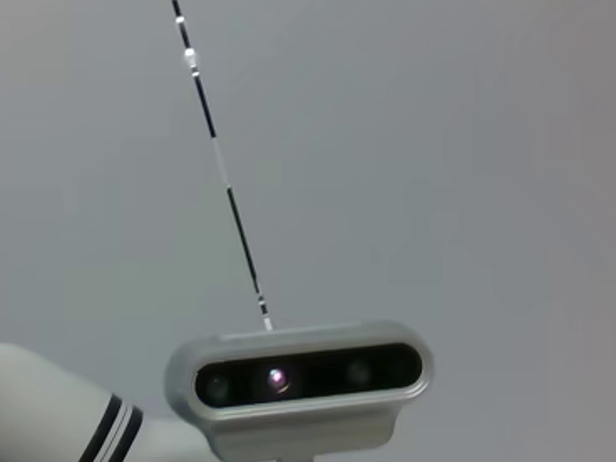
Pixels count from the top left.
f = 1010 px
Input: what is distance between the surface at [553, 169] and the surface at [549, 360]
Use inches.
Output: About 6.3 inches apart.
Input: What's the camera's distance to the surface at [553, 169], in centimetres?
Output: The camera is 86.3 centimetres from the surface at [553, 169].
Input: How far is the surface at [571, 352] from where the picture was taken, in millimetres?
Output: 872 millimetres, roughly.
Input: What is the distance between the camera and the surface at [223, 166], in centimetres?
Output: The depth is 82.5 centimetres.
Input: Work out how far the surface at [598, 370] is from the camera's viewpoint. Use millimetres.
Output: Somewhere near 876 millimetres.
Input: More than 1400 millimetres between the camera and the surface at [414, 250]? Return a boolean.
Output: False
